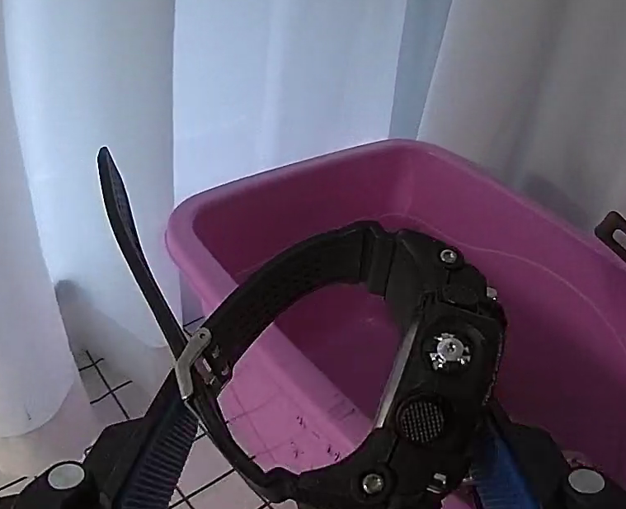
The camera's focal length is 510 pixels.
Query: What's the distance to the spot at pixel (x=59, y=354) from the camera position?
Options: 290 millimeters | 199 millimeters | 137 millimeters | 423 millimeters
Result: 290 millimeters
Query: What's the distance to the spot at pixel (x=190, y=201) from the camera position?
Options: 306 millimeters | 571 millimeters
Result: 306 millimeters
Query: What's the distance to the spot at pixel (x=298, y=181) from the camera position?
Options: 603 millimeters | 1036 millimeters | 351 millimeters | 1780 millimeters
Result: 351 millimeters
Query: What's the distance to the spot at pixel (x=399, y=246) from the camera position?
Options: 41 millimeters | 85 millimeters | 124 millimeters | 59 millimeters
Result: 124 millimeters
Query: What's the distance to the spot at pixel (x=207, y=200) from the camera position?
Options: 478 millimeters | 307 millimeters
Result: 307 millimeters
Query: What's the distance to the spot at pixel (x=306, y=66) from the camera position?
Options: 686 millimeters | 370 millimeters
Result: 370 millimeters
